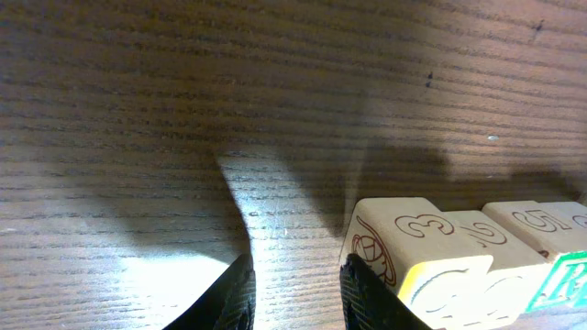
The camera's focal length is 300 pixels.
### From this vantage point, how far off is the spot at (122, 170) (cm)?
7.3

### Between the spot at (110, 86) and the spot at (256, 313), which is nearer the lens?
spot at (110, 86)

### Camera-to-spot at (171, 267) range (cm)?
9.0

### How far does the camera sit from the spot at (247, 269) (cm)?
8.3

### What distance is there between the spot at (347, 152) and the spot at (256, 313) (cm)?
7.0

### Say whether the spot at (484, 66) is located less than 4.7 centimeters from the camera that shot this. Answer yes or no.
no

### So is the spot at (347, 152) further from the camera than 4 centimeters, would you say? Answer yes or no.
yes

